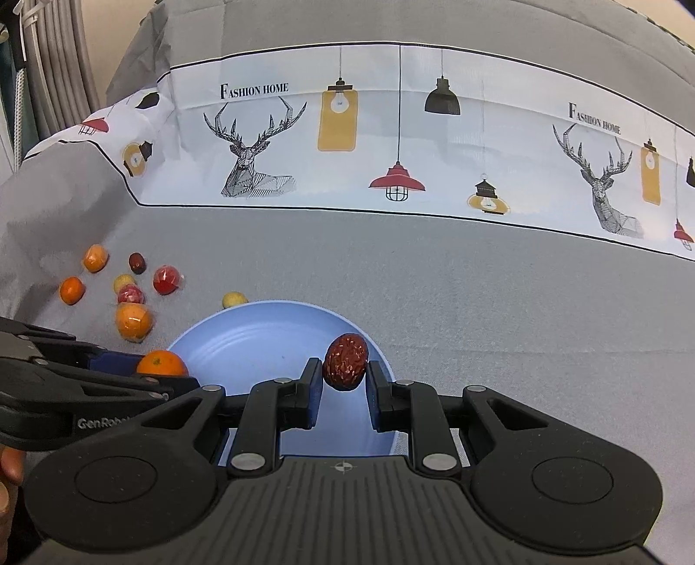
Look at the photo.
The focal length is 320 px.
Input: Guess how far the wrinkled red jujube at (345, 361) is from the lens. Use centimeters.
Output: About 14.4 centimeters.
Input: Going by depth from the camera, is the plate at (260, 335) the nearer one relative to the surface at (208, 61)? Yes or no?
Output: Yes.
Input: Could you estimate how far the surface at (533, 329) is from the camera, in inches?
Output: Roughly 11.0 inches.
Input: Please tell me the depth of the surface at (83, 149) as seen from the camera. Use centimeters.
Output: About 33.9 centimeters from the camera.
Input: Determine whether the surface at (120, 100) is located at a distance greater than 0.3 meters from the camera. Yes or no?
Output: Yes.
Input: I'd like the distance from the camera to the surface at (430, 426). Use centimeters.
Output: The camera is 7.2 centimeters from the surface at (430, 426).
